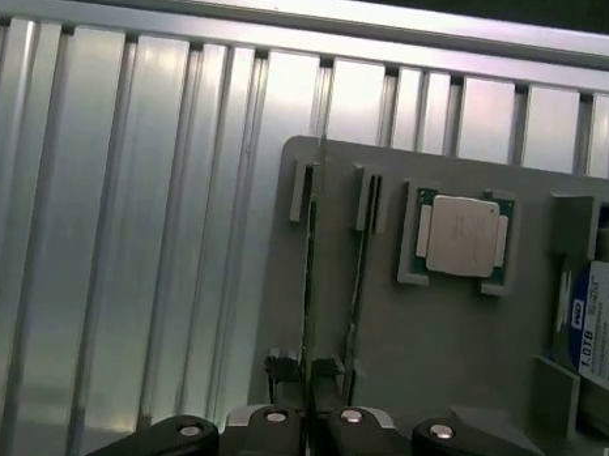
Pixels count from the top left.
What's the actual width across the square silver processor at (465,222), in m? 0.038 metres
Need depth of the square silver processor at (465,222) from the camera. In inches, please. 11.1 inches
